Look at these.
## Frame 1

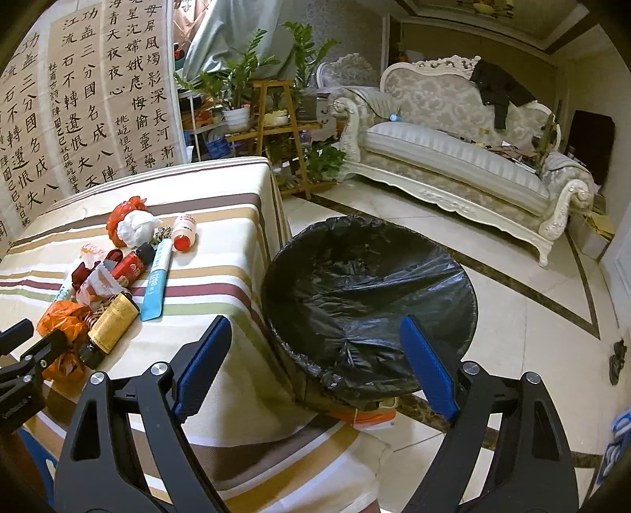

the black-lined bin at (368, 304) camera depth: 0.339 m.
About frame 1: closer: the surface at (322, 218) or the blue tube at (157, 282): The blue tube at (157, 282).
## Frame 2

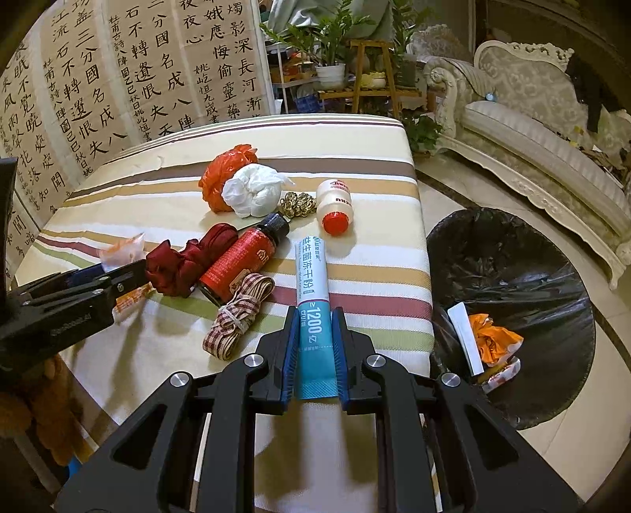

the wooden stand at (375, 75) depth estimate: 0.961 m.
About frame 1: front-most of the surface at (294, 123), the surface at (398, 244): The surface at (398, 244).
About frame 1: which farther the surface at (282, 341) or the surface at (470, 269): The surface at (470, 269).
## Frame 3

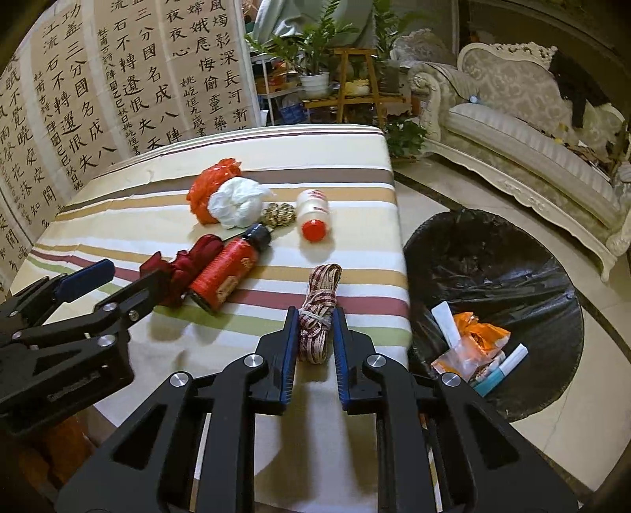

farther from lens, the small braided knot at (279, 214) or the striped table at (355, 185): The striped table.
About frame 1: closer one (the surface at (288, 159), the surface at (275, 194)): The surface at (275, 194).
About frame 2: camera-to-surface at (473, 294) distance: 0.273 m.
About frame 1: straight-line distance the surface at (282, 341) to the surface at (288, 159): 1.381 m.
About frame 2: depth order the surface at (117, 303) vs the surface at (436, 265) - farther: The surface at (436, 265).
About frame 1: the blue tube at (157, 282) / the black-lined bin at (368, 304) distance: 0.271 m.
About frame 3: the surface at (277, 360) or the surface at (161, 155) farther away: The surface at (161, 155).
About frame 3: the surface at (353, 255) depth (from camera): 0.168 m.
